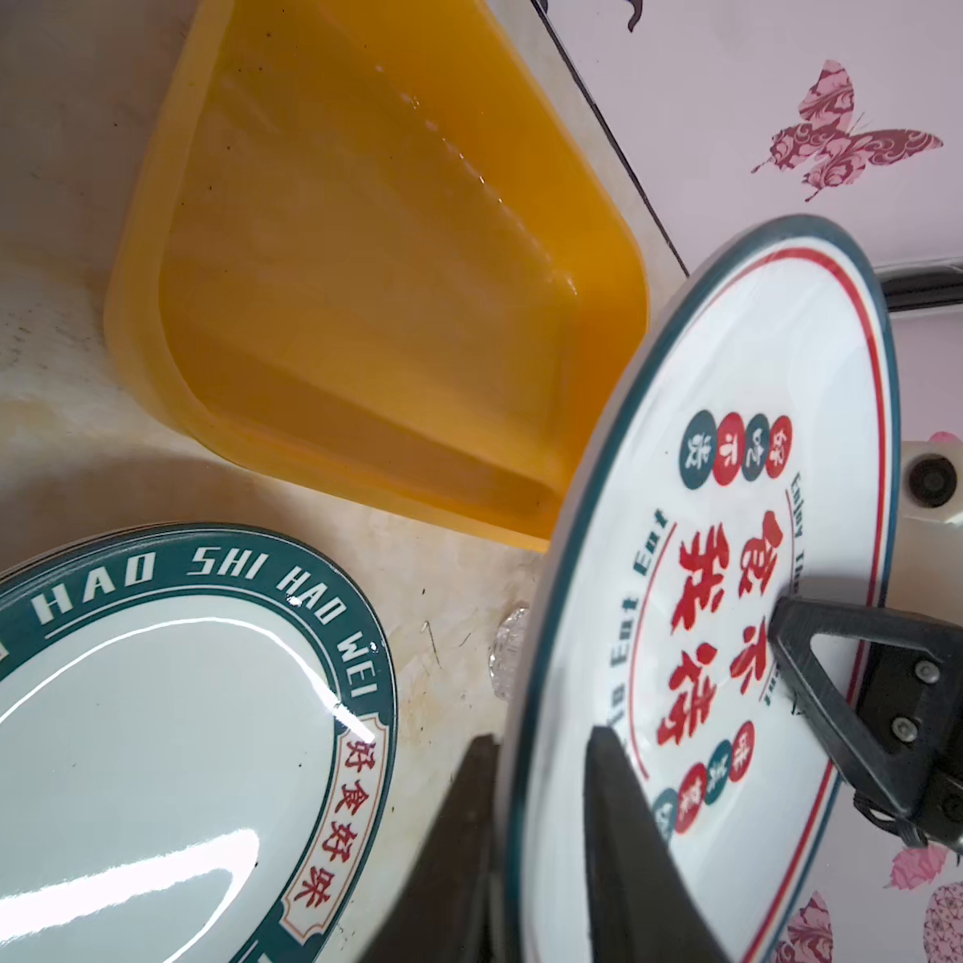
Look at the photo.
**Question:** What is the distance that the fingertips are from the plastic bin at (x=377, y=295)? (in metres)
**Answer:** 0.263 m

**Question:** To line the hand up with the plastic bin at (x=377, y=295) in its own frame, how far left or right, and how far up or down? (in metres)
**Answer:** 0.085 m left, 0.029 m up

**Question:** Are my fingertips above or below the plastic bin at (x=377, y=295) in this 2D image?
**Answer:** below

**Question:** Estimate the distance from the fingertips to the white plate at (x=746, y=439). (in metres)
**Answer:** 0.094 m

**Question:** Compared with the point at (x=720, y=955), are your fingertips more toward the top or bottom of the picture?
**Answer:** top

